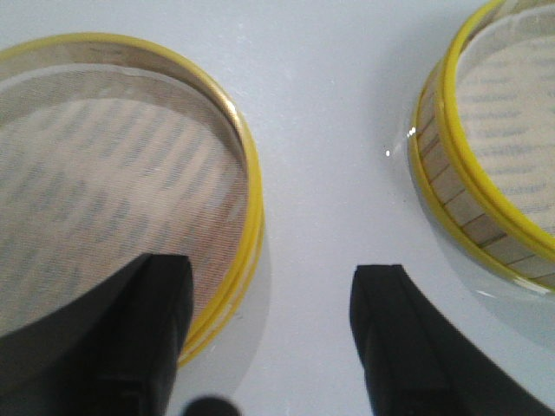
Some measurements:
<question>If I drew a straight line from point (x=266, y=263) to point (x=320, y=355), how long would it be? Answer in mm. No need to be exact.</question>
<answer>68 mm.</answer>
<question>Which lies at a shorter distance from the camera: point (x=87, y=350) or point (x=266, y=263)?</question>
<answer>Point (x=87, y=350).</answer>
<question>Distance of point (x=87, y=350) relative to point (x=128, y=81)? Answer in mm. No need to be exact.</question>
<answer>258 mm.</answer>
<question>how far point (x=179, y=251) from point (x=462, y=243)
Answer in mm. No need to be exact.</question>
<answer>188 mm.</answer>
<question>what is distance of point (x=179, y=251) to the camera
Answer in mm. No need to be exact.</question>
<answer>273 mm.</answer>
